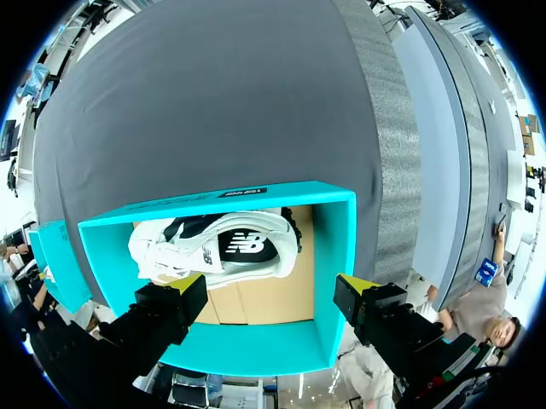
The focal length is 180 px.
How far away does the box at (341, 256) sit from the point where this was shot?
6.9 in.
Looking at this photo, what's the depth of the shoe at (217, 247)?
8.1 in.
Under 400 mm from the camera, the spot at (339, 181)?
Yes.
